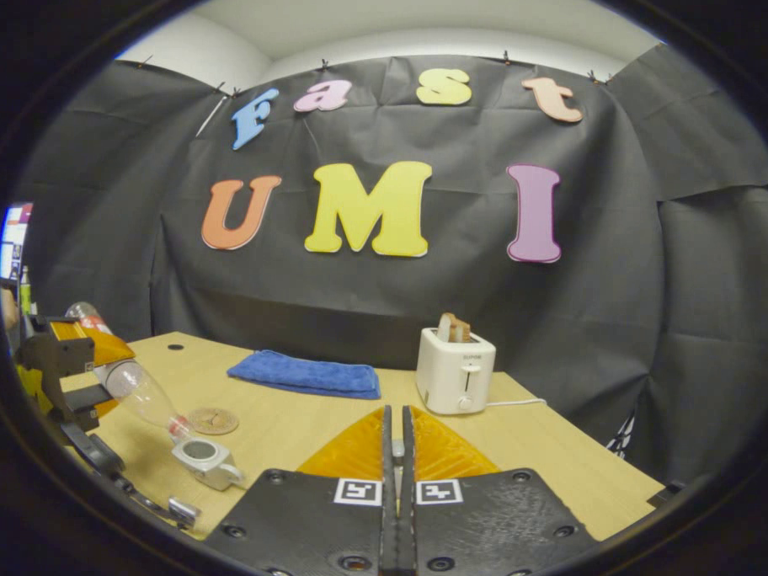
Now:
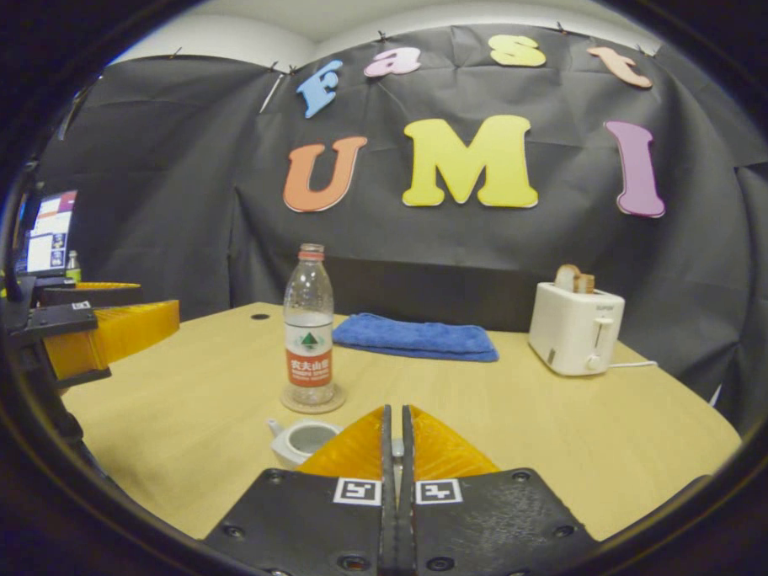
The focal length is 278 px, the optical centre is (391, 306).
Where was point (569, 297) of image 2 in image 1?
[439, 347]
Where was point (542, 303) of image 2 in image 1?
[424, 348]
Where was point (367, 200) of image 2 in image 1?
[274, 242]
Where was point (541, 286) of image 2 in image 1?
[423, 332]
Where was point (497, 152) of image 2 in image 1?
[395, 200]
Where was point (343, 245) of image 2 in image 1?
[249, 285]
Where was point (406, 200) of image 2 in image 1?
[307, 246]
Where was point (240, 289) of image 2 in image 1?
[160, 317]
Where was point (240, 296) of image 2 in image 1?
[160, 324]
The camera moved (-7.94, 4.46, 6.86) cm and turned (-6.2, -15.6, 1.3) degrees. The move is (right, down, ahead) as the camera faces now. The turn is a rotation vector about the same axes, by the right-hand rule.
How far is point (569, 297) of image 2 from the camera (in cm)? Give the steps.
Match in image 1: (439, 347)
Lens distortion: too large to triangulate
Depth by eye ~ 40.5 cm
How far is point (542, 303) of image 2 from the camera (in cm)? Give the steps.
Match in image 1: (424, 348)
Lens distortion: too large to triangulate
Depth by eye ~ 54.2 cm
